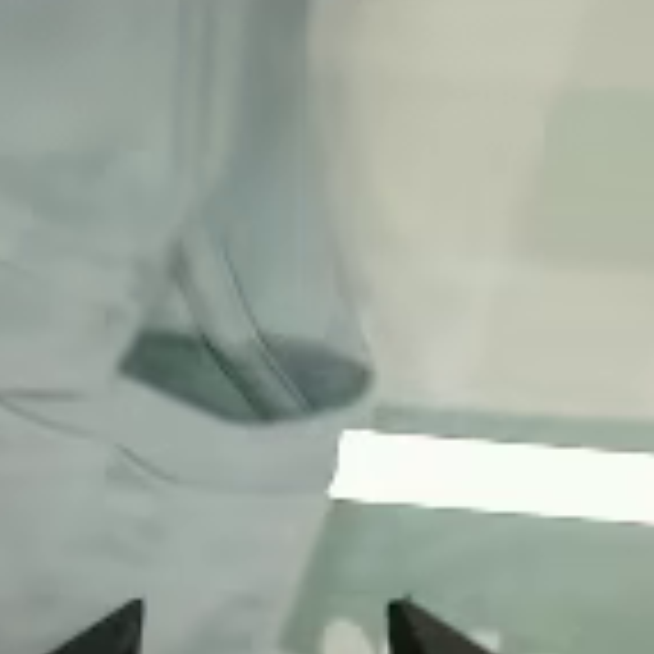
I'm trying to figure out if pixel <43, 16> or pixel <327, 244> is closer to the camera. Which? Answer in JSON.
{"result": "pixel <43, 16>"}
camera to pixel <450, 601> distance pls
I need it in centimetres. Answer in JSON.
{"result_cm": 29.7}
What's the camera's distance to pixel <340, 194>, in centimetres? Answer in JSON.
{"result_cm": 22.4}
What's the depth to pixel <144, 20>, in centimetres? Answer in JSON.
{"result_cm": 20.0}
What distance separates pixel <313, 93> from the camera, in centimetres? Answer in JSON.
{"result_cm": 21.1}
